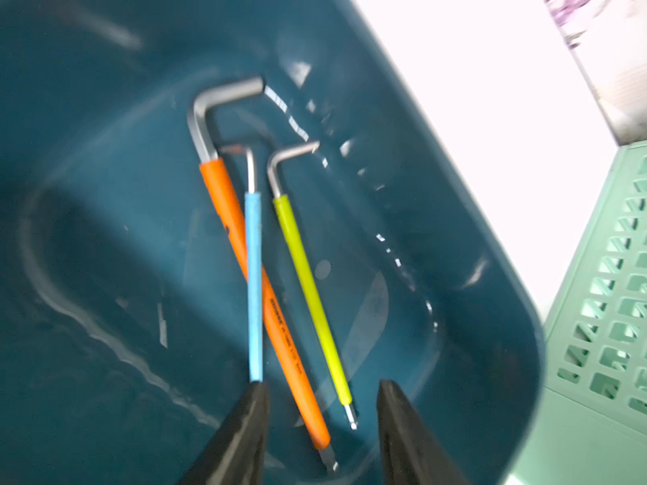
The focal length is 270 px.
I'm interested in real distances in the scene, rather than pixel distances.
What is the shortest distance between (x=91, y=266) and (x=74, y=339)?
1.14 inches

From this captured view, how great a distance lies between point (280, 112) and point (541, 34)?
0.264 metres

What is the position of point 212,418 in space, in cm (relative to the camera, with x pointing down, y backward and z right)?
(8.8, -14.5, -6.0)

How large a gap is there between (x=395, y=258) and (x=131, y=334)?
0.508ft

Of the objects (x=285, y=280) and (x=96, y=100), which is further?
(x=285, y=280)

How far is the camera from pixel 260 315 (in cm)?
14.0

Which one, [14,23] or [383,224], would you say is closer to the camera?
[14,23]

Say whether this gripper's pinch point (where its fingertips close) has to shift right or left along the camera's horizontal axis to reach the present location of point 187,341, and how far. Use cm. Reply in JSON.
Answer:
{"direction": "left", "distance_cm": 6.9}

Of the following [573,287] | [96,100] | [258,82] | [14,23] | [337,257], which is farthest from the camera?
[573,287]

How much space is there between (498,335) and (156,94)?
0.703 feet

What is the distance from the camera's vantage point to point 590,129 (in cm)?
28.2

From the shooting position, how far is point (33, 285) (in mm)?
107

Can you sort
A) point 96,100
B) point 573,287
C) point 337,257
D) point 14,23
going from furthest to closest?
1. point 573,287
2. point 337,257
3. point 96,100
4. point 14,23

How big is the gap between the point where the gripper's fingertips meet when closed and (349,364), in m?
0.086

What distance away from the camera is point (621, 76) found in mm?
298

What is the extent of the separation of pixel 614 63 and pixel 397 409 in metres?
0.421

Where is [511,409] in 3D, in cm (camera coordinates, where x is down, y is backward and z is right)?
(8.1, -14.5, 9.8)

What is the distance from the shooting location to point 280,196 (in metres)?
0.148

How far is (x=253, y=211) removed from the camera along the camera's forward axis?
12.8 centimetres

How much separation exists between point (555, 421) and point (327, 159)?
251 millimetres

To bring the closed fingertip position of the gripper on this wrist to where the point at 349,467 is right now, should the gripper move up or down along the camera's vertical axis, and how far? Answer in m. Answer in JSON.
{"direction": "down", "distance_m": 0.080}

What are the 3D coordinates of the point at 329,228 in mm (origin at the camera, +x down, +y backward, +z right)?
(-8, -165, 4)

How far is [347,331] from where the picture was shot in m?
0.175

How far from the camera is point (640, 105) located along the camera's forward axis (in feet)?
1.021

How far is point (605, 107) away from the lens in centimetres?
32.6

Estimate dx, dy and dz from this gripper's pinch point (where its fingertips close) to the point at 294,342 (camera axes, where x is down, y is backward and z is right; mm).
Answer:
(5, -66, -15)

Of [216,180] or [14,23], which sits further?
[216,180]
